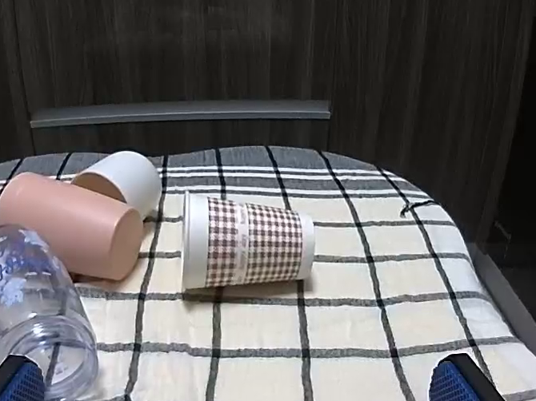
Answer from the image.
Query: With sorted(objs, key=lambda o: -o.x), would the pink cup seen at (x=90, y=230) appear after or before a detection at the image's centre column?
Result: after
Query: Shove the plaid paper cup seen at (x=231, y=244) toward the pink cup seen at (x=90, y=230): does it go left or right in this picture?
Result: left
Query: Would shifting the white cup seen at (x=125, y=176) to the left, in the camera's view, reduce its clearance from the plaid paper cup seen at (x=231, y=244)?
Result: no
